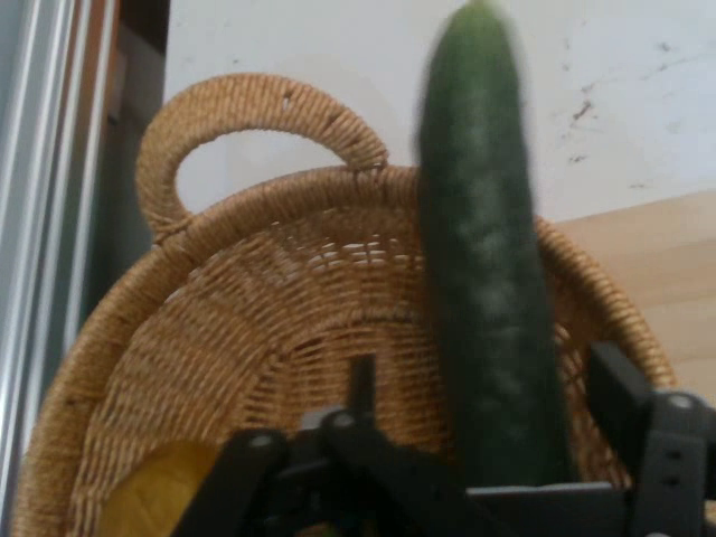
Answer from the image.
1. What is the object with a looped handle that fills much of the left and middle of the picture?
It is a round, brown woven wicker basket.
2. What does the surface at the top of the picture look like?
It is a white surface with some dark scuffs or marks on it.
3. Distance of pixel [66, 18] from the lens? Use millimetres. No need to be exact.
489 millimetres
4. Would you say pixel [462, 308] lies more than 110 millimetres from where the camera is?
Yes
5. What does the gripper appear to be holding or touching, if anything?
A long green cucumber
